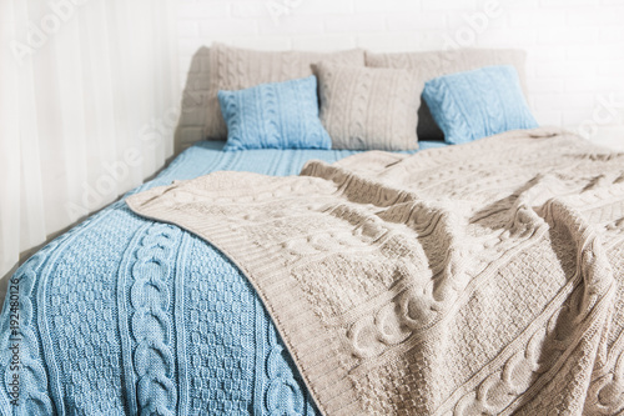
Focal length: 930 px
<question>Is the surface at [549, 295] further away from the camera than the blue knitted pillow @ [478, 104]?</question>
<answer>No</answer>
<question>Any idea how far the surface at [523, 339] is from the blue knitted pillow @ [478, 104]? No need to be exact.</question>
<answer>5 feet</answer>
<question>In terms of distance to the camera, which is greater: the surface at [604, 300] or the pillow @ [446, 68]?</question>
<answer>The pillow @ [446, 68]</answer>
